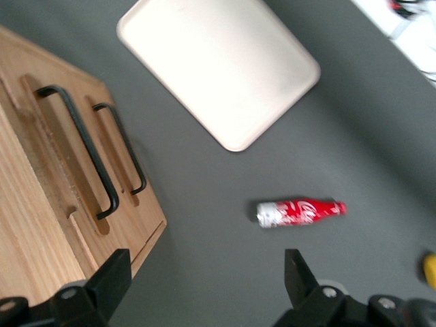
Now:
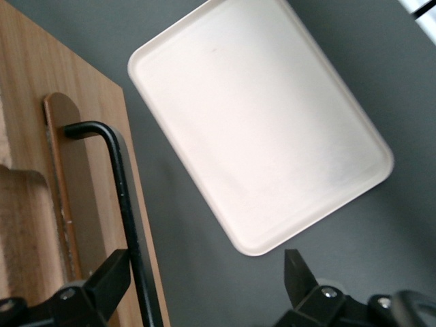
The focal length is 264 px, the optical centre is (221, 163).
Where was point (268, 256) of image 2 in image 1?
[247, 152]
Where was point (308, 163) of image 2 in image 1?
[263, 81]
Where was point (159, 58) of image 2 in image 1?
[139, 20]
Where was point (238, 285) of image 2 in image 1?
[230, 175]
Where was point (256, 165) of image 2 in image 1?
[227, 89]
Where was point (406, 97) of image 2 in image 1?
[321, 21]
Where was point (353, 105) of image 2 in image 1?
[287, 33]
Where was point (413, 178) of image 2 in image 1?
[334, 78]
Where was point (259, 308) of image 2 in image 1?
[248, 187]
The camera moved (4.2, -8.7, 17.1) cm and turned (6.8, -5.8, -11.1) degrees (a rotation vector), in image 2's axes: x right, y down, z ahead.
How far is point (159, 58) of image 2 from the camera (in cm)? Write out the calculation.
Same point in image 1: (139, 20)
Lens distortion: small
Without the rotation = (139, 20) rotated by (-6.8, 5.8, 11.1) degrees = (195, 51)
Parallax in x = 195 - 159 = 36 px
Pixels from centre = 195 - 221 = -26 px
Depth = (focal length * move right - pixels from centre * move ahead) / parallax = (264 * 4.2 - (-26) * 17.1) / 36 = (1108.8 - (-444.6)) / 36 = 1553.4 / 36 = 43.2 cm
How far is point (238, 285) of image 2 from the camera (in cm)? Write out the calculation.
Same point in image 1: (230, 175)
Lens distortion: small
Without the rotation = (230, 175) rotated by (-6.8, 5.8, 11.1) degrees = (251, 211)
Parallax in y = 211 - 285 = -74 px
Pixels from centre = 211 - 163 = 48 px
Depth = (focal length * move down - pixels from centre * move ahead) / parallax = (264 * (-8.7) - 48 * 17.1) / (-74) = (-2296.8 - 820.8) / (-74) = -3117.6 / (-74) = 42.1 cm
